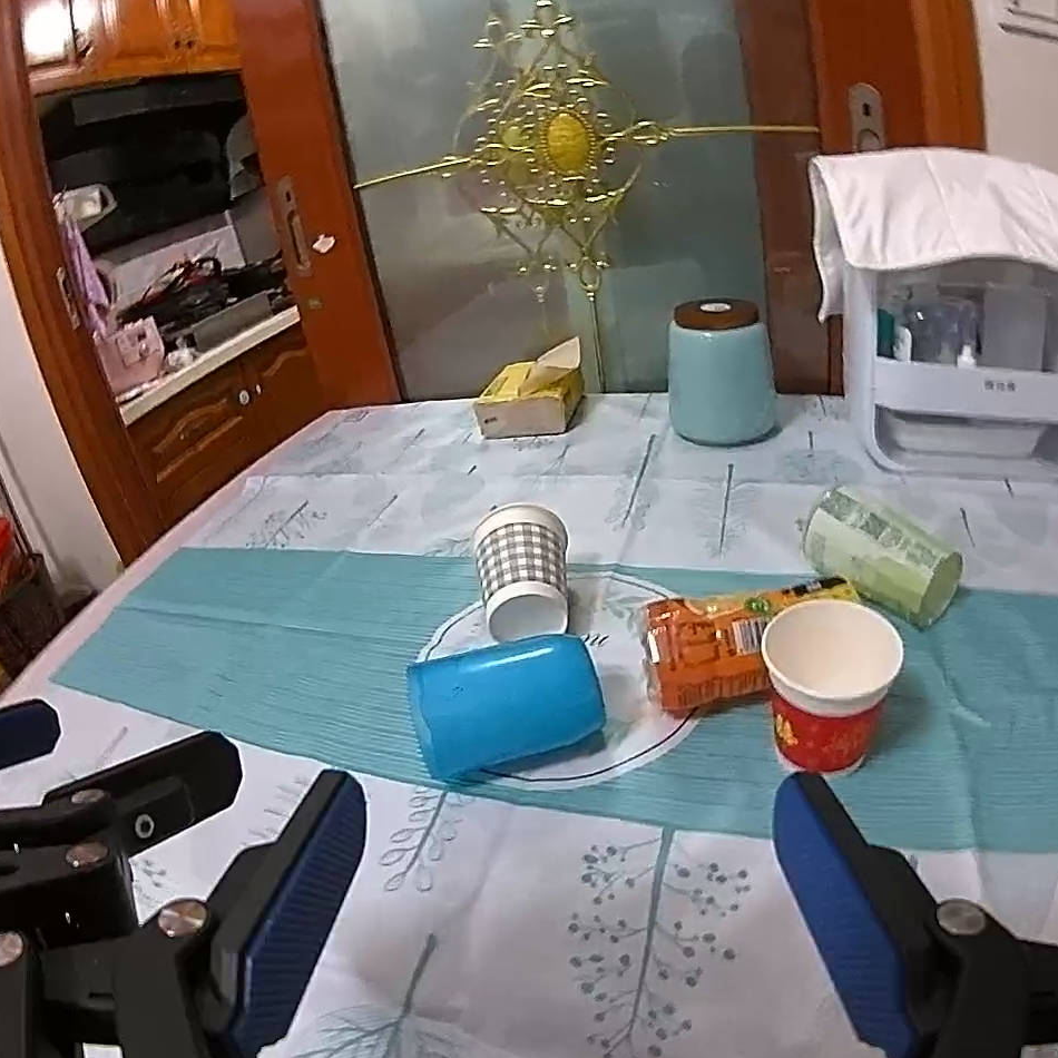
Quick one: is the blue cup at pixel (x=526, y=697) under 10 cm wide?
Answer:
yes
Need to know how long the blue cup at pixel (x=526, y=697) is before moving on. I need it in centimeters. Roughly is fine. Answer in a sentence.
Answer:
It comes to about 10 cm.
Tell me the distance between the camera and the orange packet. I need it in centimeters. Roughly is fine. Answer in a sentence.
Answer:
I'd say 36 cm.
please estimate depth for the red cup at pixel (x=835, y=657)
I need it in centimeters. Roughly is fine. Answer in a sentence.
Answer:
I'd estimate 31 cm.
